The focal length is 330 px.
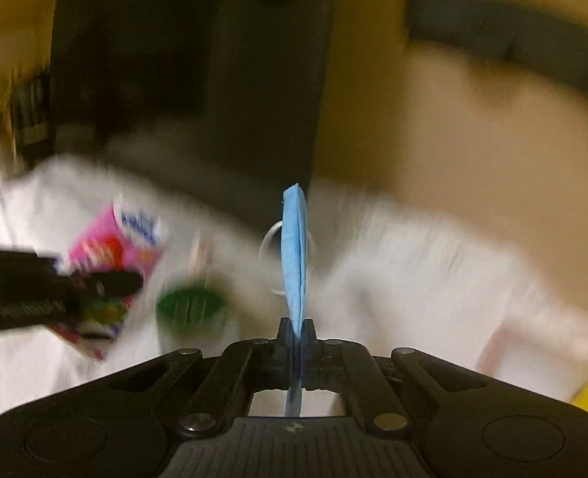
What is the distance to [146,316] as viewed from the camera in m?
0.32

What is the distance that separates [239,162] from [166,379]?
0.954 ft

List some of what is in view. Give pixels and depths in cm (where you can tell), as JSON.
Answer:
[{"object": "green-lidded jar", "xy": [192, 306], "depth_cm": 27.4}, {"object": "white cloth", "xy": [400, 277], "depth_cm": 35.7}, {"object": "folded blue face mask", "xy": [295, 255]}, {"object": "pale pink box", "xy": [522, 343], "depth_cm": 28.2}]

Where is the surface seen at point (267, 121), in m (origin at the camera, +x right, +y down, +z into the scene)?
(-0.025, -0.111, 0.294)

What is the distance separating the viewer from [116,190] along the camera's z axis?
1.668 ft

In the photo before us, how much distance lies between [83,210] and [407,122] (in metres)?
0.51

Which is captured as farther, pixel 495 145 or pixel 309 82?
pixel 495 145

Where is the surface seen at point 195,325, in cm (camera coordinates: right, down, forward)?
(-8.3, 7.2, 25.8)

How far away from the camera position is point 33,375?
26.1 cm

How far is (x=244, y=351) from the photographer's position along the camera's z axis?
0.09 meters

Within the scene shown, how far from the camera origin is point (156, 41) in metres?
0.34

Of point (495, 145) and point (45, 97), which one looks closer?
point (495, 145)

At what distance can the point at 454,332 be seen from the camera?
0.33 metres

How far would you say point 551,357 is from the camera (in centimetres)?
26.2

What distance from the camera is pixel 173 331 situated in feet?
0.84

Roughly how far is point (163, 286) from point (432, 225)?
31.7cm

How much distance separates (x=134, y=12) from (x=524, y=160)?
1.775 ft

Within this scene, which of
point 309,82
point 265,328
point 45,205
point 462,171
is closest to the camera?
point 309,82
